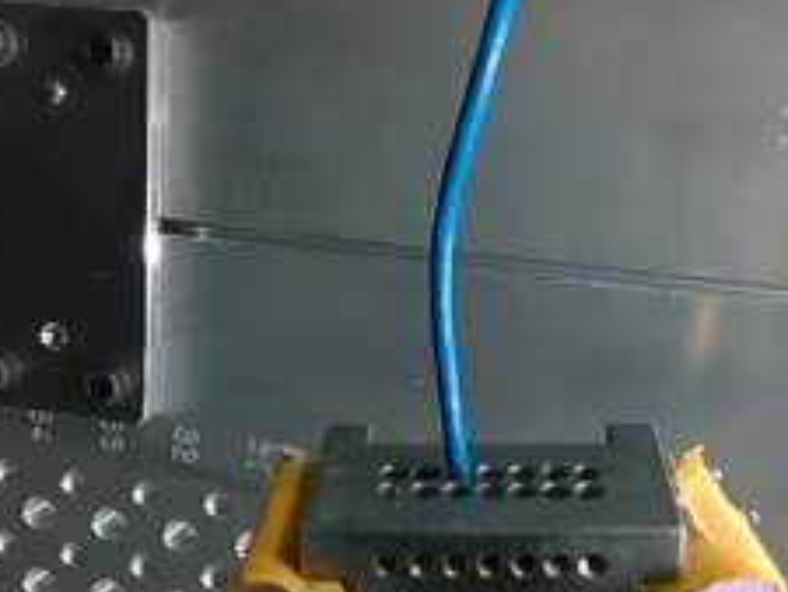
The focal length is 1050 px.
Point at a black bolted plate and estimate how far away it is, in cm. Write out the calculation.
Location: (54, 204)
Endpoints: (54, 8), (54, 411)
Size in the image = 411 − 8 = 403 px
True size ≈ 9.8 cm
Distance = focal length × true size ÷ size in the image = 1050 × 9.8 ÷ 403 = 25.5 cm
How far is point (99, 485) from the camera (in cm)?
27.6
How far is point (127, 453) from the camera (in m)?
0.273
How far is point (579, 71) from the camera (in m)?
0.233
